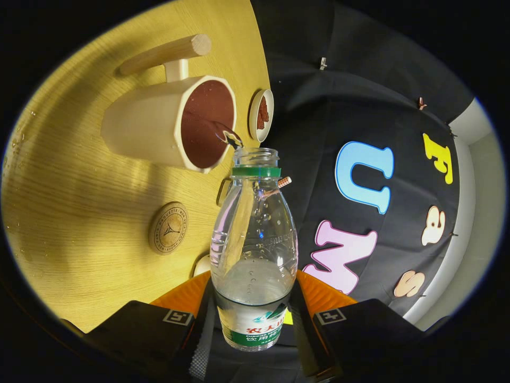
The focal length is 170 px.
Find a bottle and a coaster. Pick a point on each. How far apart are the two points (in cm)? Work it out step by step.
Bottle: pixel (253, 249), depth ~ 9.6 cm
Coaster: pixel (168, 227), depth ~ 24.9 cm
Offset in the image plane ~ 13.7 cm
Depth offset = 24.9 - 9.6 = 15.3 cm
Total distance = sqrt(offset in the image plane**2 + depth offset**2) = sqrt(13.7**2 + 15.3**2) = 20.5 cm
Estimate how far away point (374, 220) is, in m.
0.595
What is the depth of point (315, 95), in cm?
71.0
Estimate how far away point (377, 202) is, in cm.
60.0
